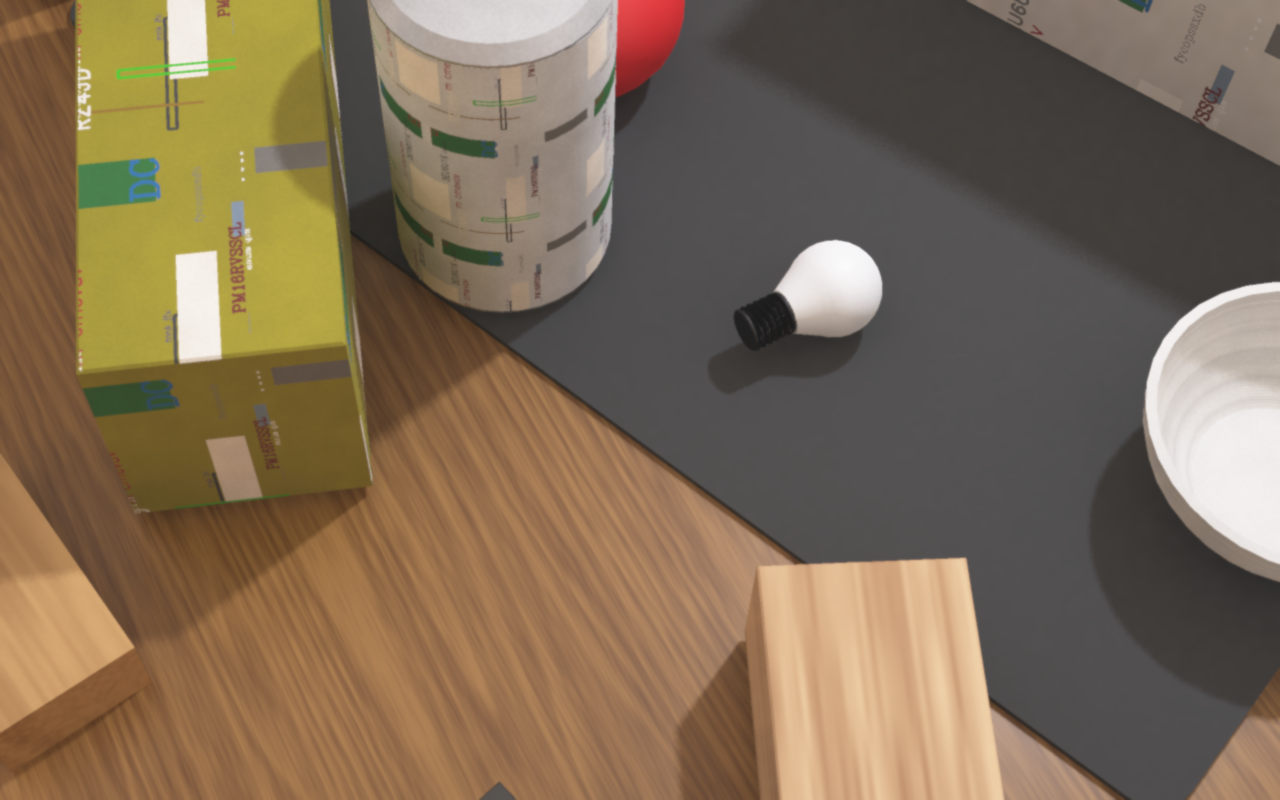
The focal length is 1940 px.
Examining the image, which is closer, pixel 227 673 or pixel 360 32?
pixel 227 673

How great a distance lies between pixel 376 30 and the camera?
0.507 m

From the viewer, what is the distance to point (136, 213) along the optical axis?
51.4cm

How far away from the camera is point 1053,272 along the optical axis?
60.8 cm

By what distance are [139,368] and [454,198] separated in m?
0.103

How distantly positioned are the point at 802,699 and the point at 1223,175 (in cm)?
25.3

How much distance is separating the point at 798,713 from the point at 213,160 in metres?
0.214

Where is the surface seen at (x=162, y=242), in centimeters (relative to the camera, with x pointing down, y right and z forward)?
(-4.1, -12.5, 50.9)

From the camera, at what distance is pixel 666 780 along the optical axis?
522mm

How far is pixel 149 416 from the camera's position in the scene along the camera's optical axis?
51.1 centimetres

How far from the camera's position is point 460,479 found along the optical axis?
1.860 feet

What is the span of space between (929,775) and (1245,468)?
0.157 meters

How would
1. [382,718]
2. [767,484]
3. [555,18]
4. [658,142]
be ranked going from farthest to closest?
1. [658,142]
2. [767,484]
3. [382,718]
4. [555,18]

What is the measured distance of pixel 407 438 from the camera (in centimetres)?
57.3

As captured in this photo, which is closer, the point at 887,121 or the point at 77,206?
the point at 77,206

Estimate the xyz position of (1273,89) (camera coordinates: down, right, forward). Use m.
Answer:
(-0.097, 0.198, 0.609)

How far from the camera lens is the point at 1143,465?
57.3cm
